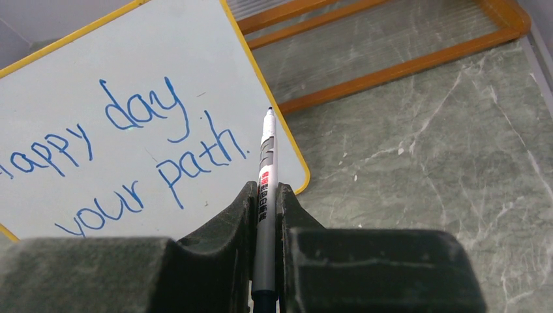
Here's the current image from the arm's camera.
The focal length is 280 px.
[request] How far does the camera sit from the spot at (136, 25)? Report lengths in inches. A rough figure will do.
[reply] 11 in
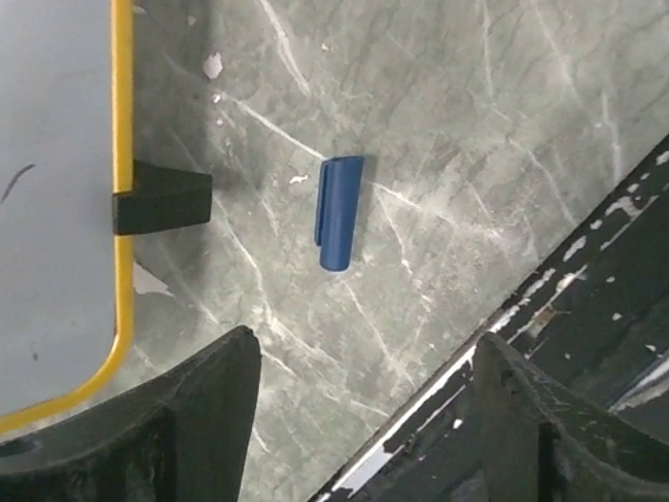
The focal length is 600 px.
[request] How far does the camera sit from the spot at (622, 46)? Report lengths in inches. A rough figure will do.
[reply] 7 in
